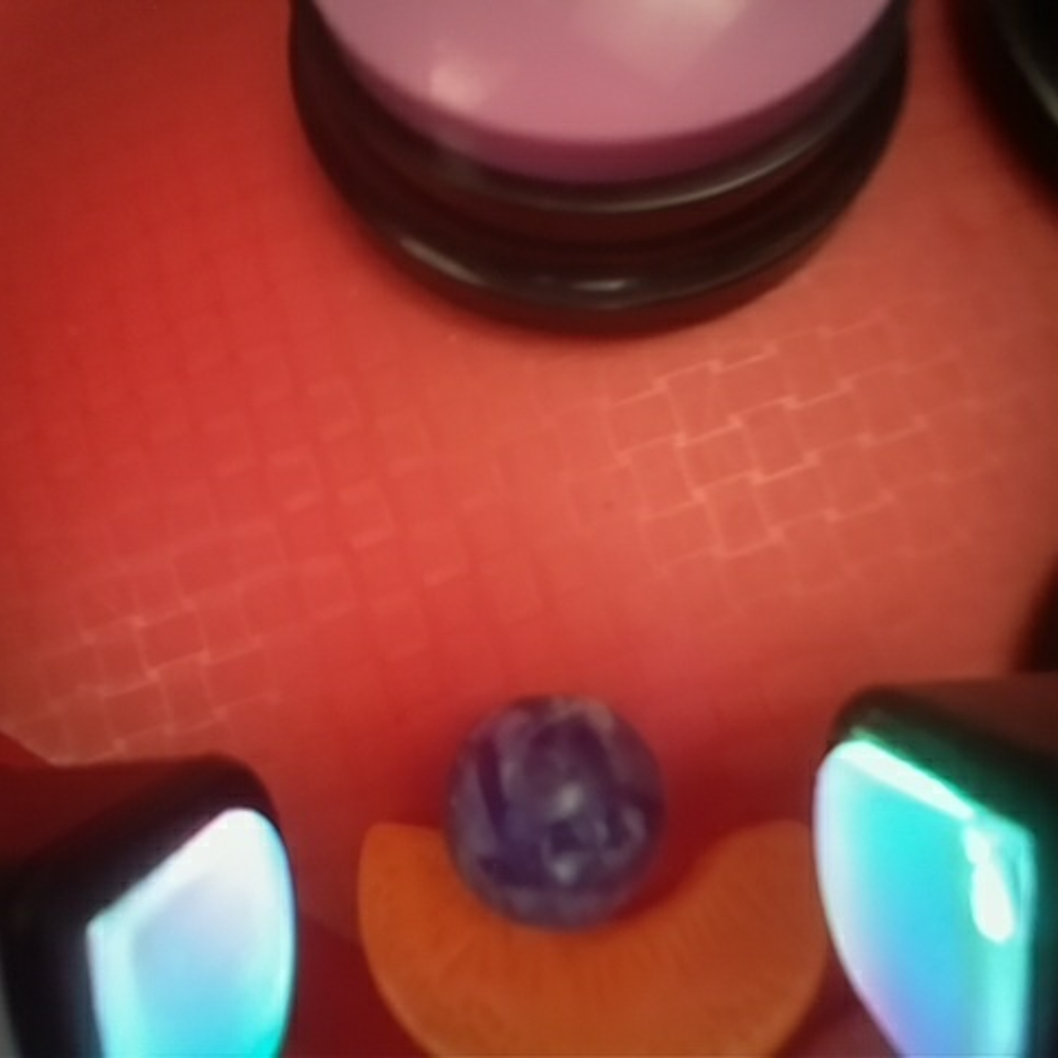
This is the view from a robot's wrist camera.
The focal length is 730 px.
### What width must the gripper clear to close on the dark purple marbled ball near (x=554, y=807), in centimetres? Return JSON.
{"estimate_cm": 2.4}

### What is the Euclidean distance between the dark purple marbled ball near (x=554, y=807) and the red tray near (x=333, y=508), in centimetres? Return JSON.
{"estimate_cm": 5.2}

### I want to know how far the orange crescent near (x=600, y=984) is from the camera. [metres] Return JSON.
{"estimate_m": 0.082}

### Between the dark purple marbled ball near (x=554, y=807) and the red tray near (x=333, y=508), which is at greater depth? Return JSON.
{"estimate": "red tray"}

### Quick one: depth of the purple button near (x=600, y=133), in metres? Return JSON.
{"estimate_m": 0.073}

